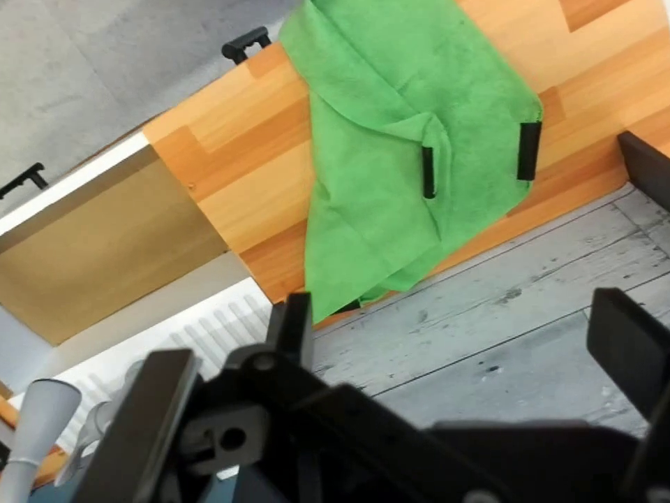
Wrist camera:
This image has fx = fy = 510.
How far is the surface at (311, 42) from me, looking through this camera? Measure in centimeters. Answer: 39.1 centimeters or so.
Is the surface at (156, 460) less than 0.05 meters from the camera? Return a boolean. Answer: false
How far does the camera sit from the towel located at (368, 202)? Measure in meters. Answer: 0.451 meters, roughly.
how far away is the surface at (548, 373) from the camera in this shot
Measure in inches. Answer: Looks like 13.1 inches.
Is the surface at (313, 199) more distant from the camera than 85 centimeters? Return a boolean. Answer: false
